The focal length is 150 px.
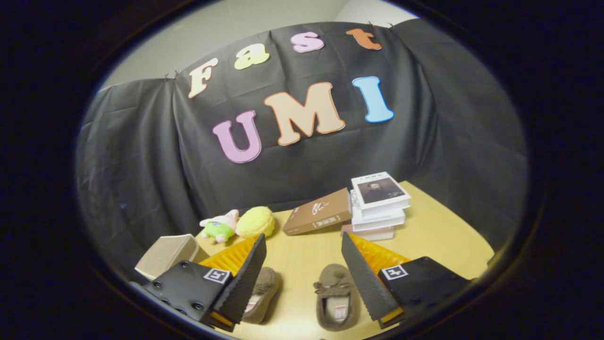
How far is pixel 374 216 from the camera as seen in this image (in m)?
0.468

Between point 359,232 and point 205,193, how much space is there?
98.3 cm

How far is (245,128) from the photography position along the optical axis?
32.88 inches

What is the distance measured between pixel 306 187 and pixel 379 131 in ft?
1.936

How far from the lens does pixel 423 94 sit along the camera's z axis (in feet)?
2.233

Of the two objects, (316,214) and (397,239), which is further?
(316,214)

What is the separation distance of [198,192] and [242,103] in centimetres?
74.3

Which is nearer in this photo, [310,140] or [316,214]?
[316,214]

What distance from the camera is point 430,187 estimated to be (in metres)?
0.871

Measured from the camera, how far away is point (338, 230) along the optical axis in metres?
0.579

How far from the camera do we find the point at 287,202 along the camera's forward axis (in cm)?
95.2

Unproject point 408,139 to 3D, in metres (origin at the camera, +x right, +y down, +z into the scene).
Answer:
(0.637, -0.265, 0.788)

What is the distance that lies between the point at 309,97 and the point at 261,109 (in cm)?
29.2

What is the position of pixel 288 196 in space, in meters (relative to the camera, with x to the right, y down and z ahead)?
(-0.111, 0.141, 0.943)

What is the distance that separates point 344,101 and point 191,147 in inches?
41.23

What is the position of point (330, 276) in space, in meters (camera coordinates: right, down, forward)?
(0.059, 0.280, 0.298)

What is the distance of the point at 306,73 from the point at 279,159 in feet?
2.049

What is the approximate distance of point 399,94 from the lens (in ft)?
2.357

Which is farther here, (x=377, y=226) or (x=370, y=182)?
(x=370, y=182)

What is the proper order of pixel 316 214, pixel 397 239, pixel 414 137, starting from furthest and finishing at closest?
pixel 414 137, pixel 316 214, pixel 397 239

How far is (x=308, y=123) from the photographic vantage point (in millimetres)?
821

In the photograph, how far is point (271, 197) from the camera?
0.944m

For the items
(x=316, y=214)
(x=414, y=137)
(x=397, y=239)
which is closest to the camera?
(x=397, y=239)
